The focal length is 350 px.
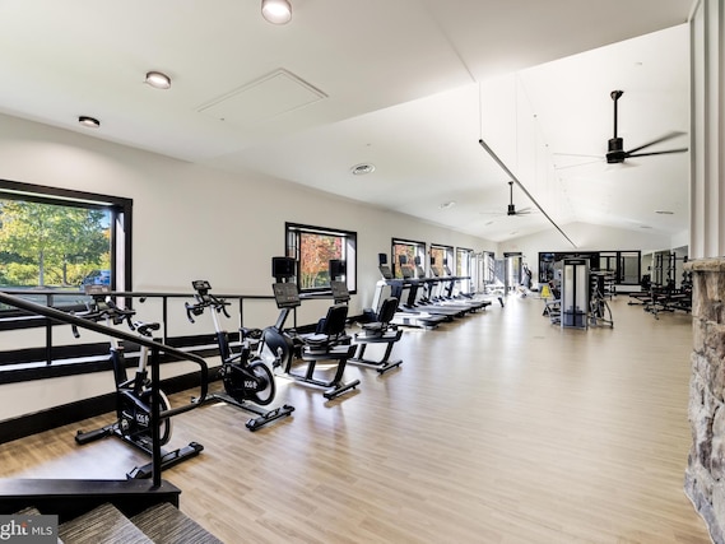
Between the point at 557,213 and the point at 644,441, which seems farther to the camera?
the point at 557,213

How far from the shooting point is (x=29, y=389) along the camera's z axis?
131 inches

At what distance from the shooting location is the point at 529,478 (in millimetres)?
2393

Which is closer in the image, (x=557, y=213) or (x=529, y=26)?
(x=529, y=26)

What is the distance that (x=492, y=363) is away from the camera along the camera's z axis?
5.32 meters

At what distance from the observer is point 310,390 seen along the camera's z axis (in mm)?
4344

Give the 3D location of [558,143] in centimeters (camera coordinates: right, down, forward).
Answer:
(391, -256, 684)

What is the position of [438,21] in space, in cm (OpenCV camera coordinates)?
(46, -150, 209)

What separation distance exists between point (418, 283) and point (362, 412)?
6.38m

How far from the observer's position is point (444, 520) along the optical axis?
2.02 m

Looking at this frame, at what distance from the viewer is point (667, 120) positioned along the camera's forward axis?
196 inches

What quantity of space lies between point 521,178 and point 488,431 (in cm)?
717

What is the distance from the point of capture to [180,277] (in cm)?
485

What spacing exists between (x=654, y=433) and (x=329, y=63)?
4.05m

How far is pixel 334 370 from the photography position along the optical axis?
5.12 metres

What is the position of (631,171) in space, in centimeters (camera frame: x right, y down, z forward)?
(611, -229, 774)

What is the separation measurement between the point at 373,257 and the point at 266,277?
358cm

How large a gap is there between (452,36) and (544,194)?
33.4 ft

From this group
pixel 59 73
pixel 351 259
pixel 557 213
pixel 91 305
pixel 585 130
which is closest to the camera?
pixel 59 73

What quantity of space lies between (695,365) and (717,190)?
1170 millimetres

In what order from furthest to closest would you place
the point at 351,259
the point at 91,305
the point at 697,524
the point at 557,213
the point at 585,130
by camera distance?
the point at 557,213, the point at 351,259, the point at 585,130, the point at 91,305, the point at 697,524

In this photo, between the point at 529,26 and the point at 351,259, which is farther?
the point at 351,259

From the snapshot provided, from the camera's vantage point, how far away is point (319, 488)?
92.8 inches
